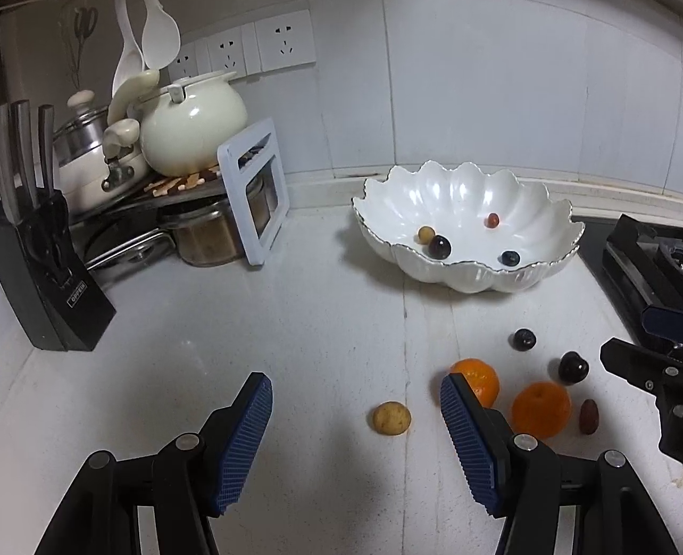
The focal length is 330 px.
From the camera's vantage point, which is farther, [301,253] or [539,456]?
[301,253]

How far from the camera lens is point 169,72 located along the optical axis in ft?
1.39

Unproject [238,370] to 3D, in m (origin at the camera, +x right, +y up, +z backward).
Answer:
(-0.100, -0.088, -0.295)

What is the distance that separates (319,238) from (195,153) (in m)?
0.21

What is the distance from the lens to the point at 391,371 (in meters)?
0.27

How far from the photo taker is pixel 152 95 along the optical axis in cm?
31.4

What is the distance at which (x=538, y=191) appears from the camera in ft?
1.31

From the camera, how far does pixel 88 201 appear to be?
0.37 metres

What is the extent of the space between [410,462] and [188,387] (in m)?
0.22

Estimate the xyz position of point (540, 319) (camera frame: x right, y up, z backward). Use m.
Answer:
(0.206, -0.042, -0.293)

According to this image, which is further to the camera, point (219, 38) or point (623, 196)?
point (623, 196)

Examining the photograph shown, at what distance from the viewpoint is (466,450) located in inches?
3.17

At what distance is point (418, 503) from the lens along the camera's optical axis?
0.18 metres

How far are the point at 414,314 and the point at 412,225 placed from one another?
0.16 meters

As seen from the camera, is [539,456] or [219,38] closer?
[539,456]

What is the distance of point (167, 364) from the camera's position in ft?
1.01

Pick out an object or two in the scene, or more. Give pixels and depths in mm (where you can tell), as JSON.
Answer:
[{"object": "black knife block", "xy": [43, 273]}, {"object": "cream kettle", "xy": [195, 119], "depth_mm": 343}, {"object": "small tan fruit", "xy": [392, 418], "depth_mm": 216}, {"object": "white scalloped bowl", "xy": [458, 193], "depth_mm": 468}]

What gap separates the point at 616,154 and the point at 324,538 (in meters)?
0.70
